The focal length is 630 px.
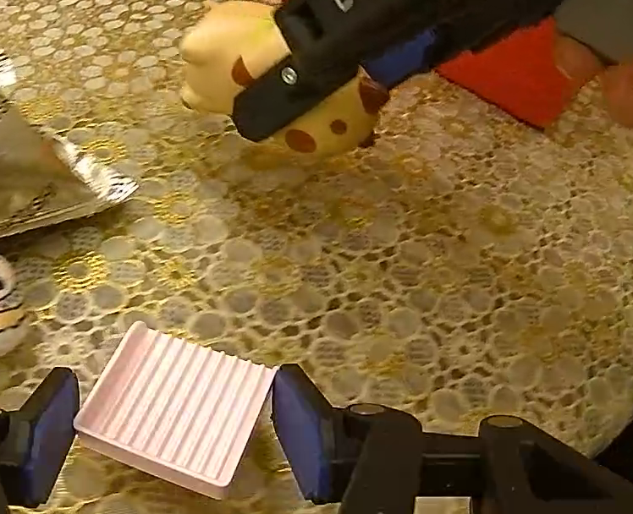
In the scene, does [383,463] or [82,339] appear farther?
[82,339]

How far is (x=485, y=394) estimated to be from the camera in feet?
0.684

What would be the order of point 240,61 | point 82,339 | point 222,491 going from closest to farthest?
point 222,491, point 82,339, point 240,61

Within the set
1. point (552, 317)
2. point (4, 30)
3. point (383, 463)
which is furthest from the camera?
point (4, 30)

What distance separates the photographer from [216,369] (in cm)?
15.8

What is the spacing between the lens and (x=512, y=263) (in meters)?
0.256

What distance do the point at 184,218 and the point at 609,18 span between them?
0.165 m

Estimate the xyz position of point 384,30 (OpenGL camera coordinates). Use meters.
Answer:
(0.018, 0.054, -0.145)

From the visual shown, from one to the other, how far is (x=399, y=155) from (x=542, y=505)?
231mm

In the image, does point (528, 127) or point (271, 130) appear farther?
point (528, 127)

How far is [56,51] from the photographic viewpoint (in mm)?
304

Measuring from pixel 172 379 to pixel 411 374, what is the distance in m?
0.088

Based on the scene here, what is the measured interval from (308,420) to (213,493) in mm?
39

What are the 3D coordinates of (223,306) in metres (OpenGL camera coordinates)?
(-0.031, -0.017, -0.211)

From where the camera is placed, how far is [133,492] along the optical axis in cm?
16.0

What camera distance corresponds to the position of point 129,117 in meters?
0.273

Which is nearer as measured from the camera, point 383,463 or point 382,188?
point 383,463

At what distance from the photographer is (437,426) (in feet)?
0.644

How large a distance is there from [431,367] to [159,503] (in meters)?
0.100

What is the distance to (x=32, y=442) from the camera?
0.098 m

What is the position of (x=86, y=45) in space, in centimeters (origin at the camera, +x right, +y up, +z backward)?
(-12.0, 11.5, -31.1)

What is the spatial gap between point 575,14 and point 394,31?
0.161 feet

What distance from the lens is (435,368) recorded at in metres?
0.212
